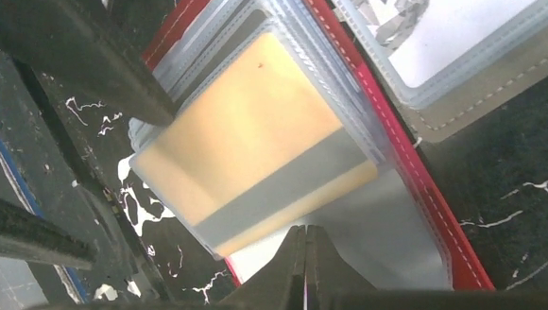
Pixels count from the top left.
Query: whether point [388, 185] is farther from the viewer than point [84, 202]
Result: no
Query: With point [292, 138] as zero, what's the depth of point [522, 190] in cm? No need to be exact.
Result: -2
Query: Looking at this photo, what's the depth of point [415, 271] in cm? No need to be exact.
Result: 13
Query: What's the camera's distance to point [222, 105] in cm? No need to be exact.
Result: 14
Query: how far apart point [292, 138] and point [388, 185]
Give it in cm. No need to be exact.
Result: 3
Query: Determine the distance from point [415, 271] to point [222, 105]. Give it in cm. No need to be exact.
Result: 9
